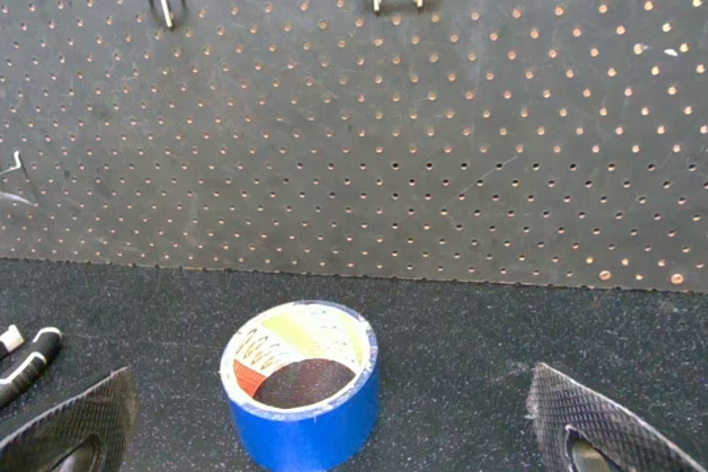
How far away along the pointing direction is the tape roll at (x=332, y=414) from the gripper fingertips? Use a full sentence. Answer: The forward distance from the fingertips along the tool axis to the tape roll at (x=332, y=414) is 7.6 centimeters.
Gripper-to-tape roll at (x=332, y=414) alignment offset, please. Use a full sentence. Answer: To center the tape roll at (x=332, y=414) on the tool axis, the gripper moves 0.2 centimeters left and 10.7 centimeters down.
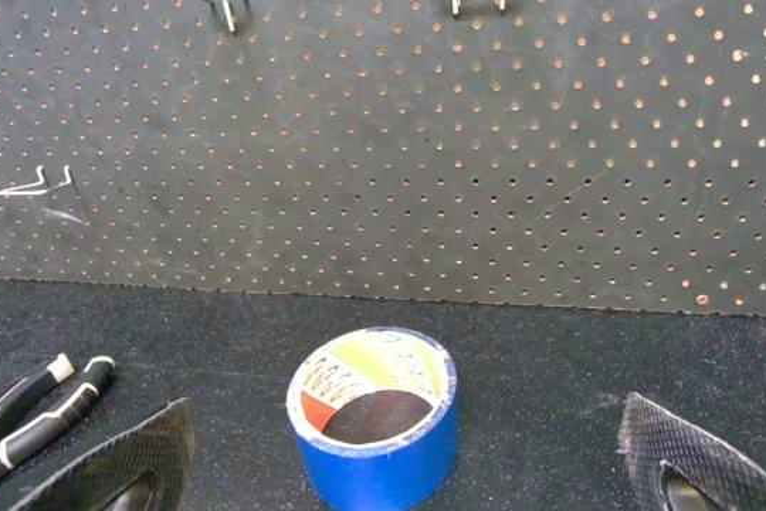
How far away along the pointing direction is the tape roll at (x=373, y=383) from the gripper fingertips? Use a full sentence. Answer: The forward distance from the fingertips along the tool axis to the tape roll at (x=373, y=383) is 15.4 centimeters.
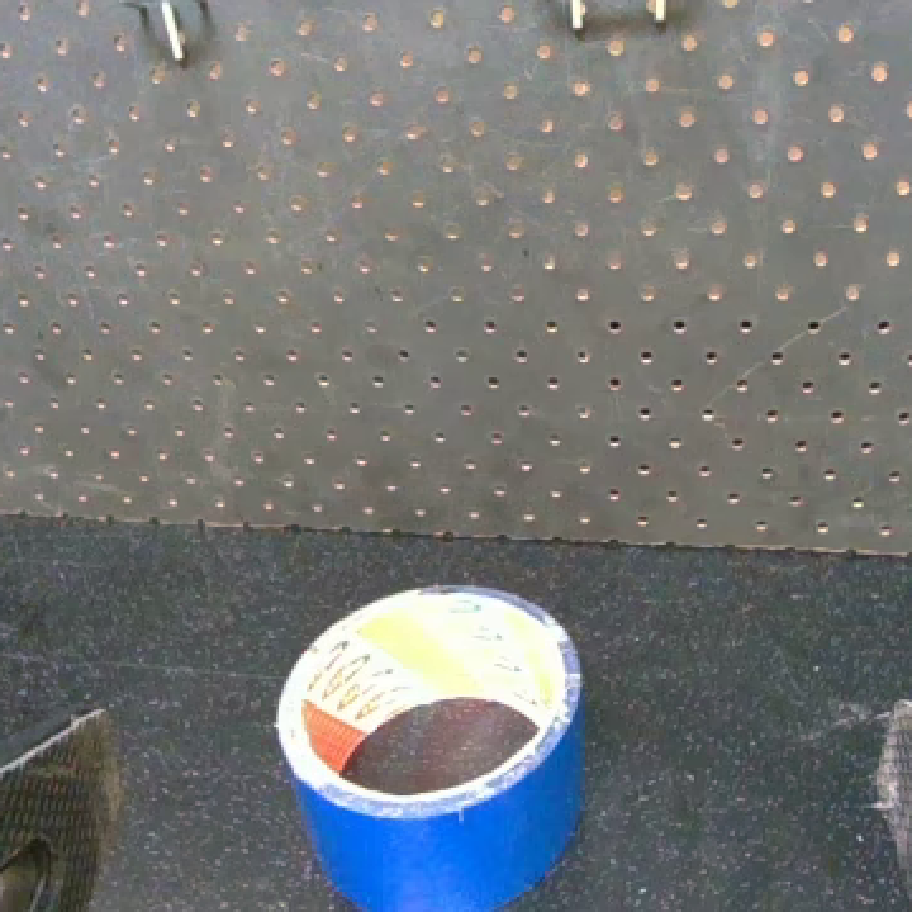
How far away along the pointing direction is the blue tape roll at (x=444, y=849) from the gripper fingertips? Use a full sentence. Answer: The forward distance from the fingertips along the tool axis to the blue tape roll at (x=444, y=849) is 7.0 centimeters.
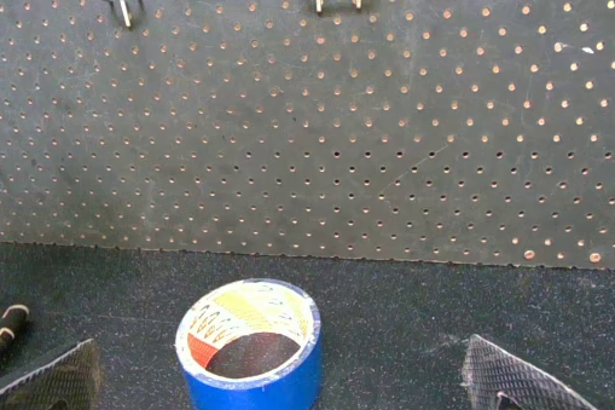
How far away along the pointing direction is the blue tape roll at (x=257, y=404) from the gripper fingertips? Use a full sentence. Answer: The forward distance from the fingertips along the tool axis to the blue tape roll at (x=257, y=404) is 7.0 centimeters.
